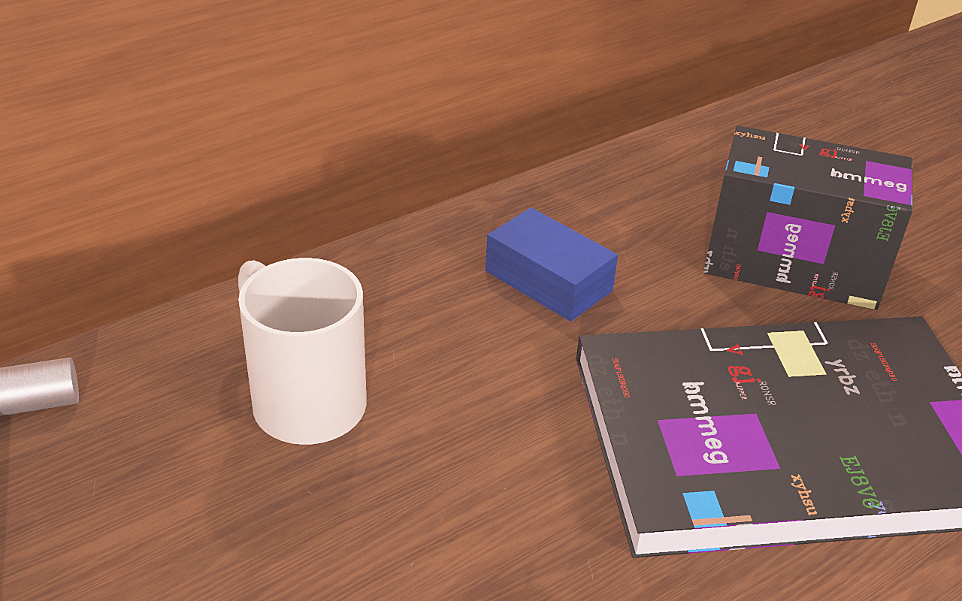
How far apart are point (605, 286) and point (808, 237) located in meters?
0.13

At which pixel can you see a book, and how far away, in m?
(777,433), 0.619 m

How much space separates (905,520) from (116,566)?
0.41m

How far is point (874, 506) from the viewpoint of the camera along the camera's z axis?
58.1cm

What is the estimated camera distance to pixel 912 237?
2.642ft

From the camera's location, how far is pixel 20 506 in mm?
584

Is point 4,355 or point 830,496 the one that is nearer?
point 830,496

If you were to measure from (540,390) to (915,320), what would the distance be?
243mm

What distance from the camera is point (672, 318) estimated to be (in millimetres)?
724

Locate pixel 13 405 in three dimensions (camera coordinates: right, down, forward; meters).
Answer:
(-0.261, 0.059, 0.621)

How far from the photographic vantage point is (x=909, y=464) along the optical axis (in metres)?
0.60

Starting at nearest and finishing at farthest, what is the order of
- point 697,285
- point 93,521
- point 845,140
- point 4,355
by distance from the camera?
point 93,521 < point 697,285 < point 845,140 < point 4,355

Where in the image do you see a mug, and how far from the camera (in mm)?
[307,366], 588 mm

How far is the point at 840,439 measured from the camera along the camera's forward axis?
0.62 metres

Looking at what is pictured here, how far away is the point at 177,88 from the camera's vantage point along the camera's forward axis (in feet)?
3.04

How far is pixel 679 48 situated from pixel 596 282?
0.65 meters

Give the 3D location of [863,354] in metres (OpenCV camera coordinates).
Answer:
(0.232, 0.032, 0.673)

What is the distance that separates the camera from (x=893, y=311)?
73.9 centimetres

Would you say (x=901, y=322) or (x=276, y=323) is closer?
(x=276, y=323)
